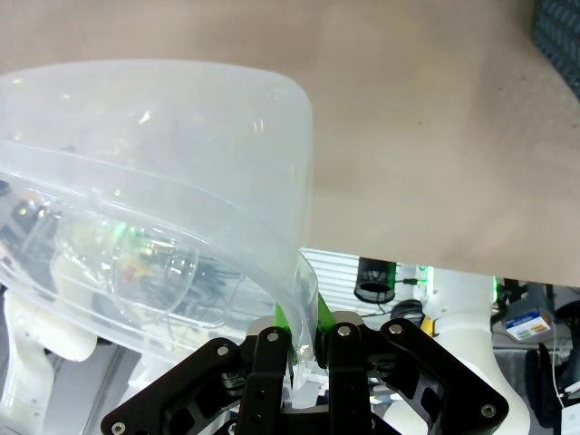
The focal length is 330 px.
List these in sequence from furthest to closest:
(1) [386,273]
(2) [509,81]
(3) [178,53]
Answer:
(1) [386,273]
(3) [178,53]
(2) [509,81]

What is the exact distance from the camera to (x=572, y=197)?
0.913 feet

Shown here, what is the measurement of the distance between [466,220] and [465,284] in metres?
0.22

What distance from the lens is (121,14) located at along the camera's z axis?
0.813ft

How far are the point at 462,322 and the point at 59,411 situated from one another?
3936 millimetres

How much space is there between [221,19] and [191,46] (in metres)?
0.04

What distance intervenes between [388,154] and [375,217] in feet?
0.31

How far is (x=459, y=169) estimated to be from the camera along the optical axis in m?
0.30

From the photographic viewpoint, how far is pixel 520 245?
1.170 ft

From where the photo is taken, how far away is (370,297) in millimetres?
625

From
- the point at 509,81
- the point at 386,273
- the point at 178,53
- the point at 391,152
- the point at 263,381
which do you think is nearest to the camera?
the point at 263,381

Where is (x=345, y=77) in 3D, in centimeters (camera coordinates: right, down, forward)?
(4.8, -12.7, 26.4)

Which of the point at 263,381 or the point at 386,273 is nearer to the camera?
the point at 263,381

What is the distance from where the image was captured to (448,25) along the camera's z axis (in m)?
0.20

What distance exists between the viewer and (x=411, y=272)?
61.8cm

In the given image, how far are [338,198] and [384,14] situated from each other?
0.21 m

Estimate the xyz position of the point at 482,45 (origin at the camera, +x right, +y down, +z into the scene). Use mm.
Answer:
(155, -144, 206)

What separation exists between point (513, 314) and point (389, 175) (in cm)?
149.2

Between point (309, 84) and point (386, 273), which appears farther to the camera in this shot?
point (386, 273)

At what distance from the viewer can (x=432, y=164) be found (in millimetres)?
309

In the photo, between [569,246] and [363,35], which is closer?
[363,35]

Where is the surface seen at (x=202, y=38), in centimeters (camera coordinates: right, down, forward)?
(-8.0, -16.9, 26.1)

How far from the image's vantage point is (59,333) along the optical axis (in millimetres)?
518
